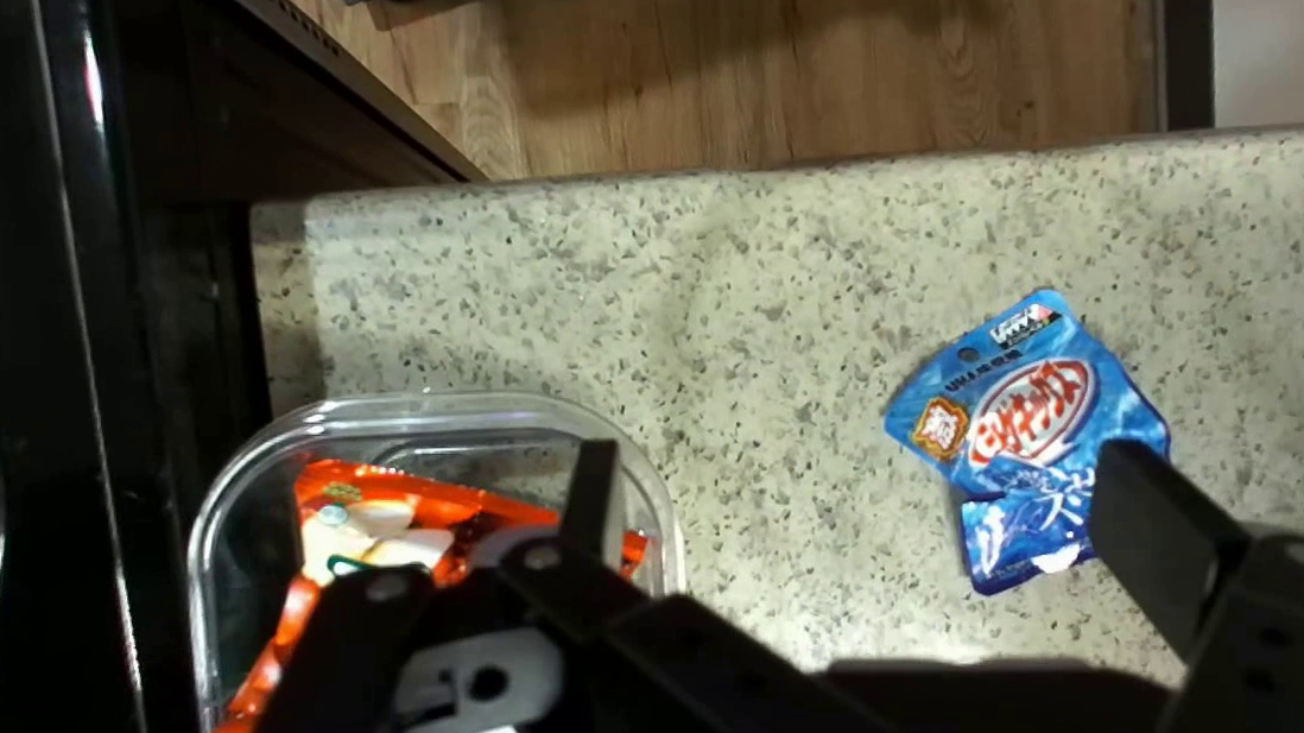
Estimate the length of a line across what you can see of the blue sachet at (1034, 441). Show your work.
Real size ≈ 7.3 cm
Edge pixels: (954, 491), (1130, 382)
Size in pixels = √((1130 − 954)² + (491 − 382)²) = 207 px
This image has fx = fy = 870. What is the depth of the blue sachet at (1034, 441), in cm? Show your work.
Distance = focal length × real size ÷ size in pixels = 870 × 7.3 ÷ 207 = 30.7 cm
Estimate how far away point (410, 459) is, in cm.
30.8
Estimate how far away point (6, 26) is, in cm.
23.6
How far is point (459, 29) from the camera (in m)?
1.088
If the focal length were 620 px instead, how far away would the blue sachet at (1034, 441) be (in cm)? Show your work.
Distance = focal length × real size ÷ size in pixels = 620 × 7.3 ÷ 207 = 21.9 cm
